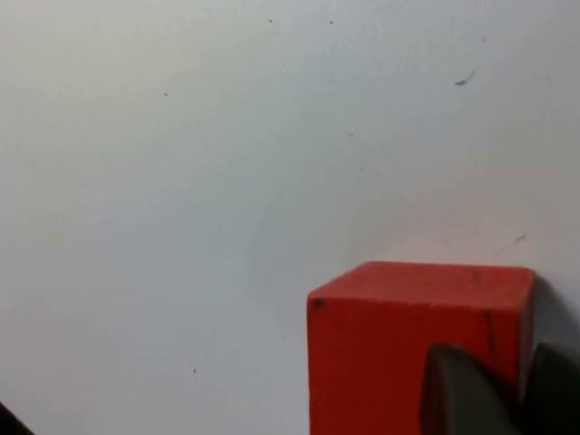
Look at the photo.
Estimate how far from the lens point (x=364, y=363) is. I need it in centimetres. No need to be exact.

Looks like 12 centimetres.

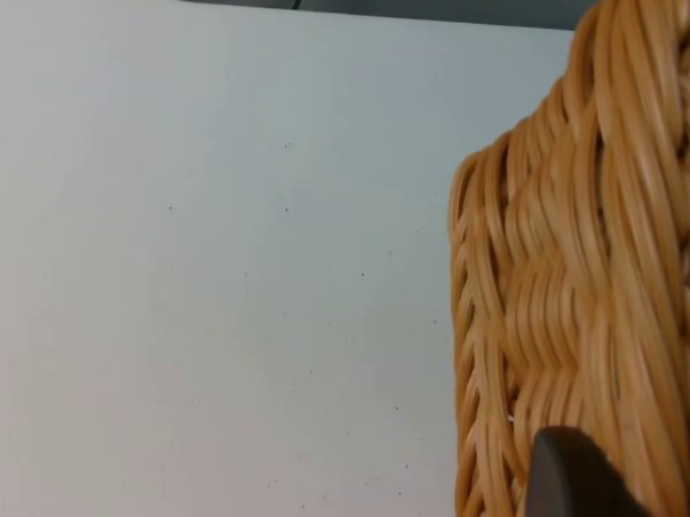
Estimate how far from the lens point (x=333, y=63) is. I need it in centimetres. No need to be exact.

Looks like 41 centimetres.

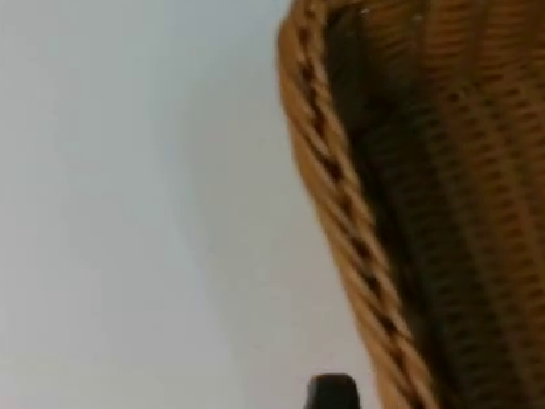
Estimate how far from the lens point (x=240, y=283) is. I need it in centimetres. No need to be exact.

Looks like 28 centimetres.

